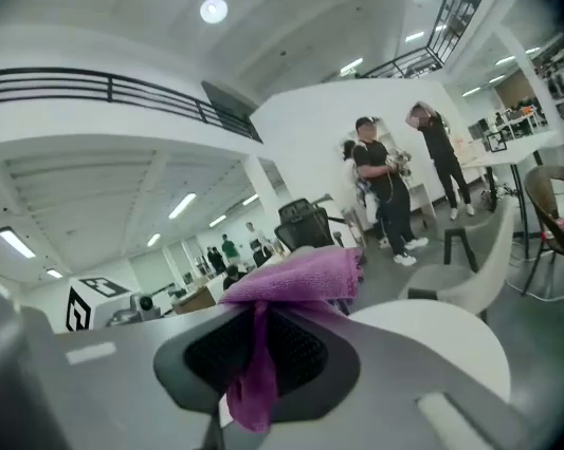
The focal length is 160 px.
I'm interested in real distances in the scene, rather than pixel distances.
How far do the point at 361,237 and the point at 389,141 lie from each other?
2.036 m

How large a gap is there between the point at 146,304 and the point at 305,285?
0.621 feet

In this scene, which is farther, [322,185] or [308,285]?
[322,185]

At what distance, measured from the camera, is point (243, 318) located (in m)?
0.089

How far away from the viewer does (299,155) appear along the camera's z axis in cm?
371.0

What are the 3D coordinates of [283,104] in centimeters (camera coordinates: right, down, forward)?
(9.9, -309.8, 355.2)

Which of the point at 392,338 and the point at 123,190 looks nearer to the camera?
the point at 392,338

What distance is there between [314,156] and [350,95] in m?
1.616

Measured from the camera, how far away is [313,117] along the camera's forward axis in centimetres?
333.2

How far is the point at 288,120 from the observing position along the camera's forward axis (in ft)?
11.832

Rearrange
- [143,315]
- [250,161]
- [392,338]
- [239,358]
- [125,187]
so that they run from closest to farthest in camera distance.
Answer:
1. [392,338]
2. [239,358]
3. [143,315]
4. [125,187]
5. [250,161]

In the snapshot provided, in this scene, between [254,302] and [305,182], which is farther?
[305,182]

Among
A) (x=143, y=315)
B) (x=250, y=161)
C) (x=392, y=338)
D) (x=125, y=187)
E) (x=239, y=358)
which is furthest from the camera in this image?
(x=250, y=161)

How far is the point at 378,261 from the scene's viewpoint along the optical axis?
7.426 feet

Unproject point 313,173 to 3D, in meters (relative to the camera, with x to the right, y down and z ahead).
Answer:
(0.753, -1.194, 3.655)

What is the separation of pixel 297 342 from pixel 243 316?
0.118 feet

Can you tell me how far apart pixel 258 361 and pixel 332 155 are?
12.545 feet

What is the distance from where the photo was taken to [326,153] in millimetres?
3415

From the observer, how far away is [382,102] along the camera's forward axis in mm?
2618

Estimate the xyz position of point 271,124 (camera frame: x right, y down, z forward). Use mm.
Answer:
(-227, -2667, 3819)

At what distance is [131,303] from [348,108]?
4.185 metres

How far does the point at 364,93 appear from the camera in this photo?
8.904ft

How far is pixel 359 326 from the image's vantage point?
70 millimetres
